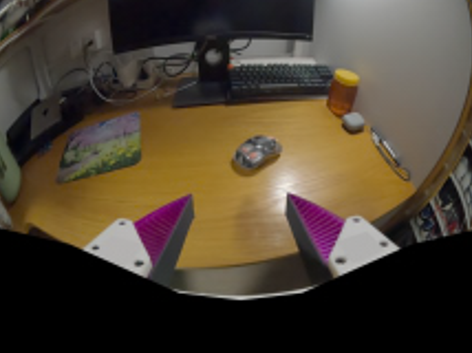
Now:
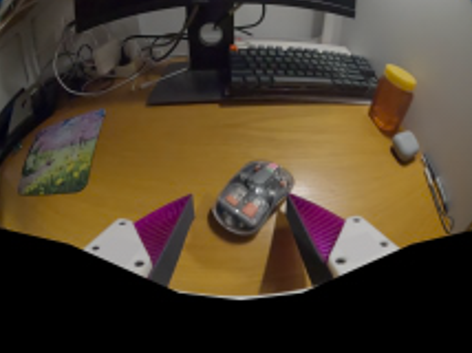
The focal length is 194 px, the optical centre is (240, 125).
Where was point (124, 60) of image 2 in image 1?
[144, 76]
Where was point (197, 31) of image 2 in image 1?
[203, 55]
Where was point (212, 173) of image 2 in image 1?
[228, 141]
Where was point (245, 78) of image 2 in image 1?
[241, 86]
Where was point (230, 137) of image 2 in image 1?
[235, 123]
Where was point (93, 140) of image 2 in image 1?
[137, 132]
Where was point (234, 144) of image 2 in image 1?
[238, 126]
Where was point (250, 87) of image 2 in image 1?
[244, 92]
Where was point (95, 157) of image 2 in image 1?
[143, 142]
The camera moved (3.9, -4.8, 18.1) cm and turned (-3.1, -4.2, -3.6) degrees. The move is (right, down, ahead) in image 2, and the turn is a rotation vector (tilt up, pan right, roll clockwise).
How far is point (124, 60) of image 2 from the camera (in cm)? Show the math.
Match in image 1: (144, 76)
Lens distortion: too large to triangulate
Estimated depth ≈ 46.3 cm
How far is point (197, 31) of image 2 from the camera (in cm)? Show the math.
Match in image 1: (203, 55)
Lens distortion: too large to triangulate
Estimated depth ≈ 38.0 cm
